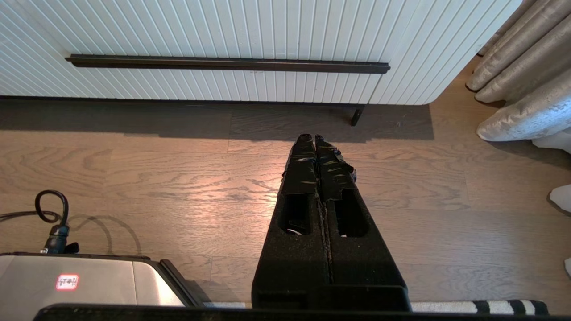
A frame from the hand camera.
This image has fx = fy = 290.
- Please estimate how far point 353,95 lies from the bar handle located at 227,63. [cm]
- about 27.3 centimetres
- Please estimate how far point 245,91 lies from point 22,241. [cm]
- about 63.3 centimetres
- Please estimate how far point 254,107 lies from point 351,34. [cm]
- about 38.6 centimetres
- Please estimate how far point 526,19 lies from point 143,215. [cm]
- about 99.1 centimetres
- Which of point 526,19 and the bar handle located at 227,63 is at the front, depth-wise?
- the bar handle located at 227,63
- I want to know how far point 245,91 is from the camera. [cm]
- about 63.2 centimetres
- Is it point 254,107 or point 351,34 that's closer to the camera?
- point 351,34
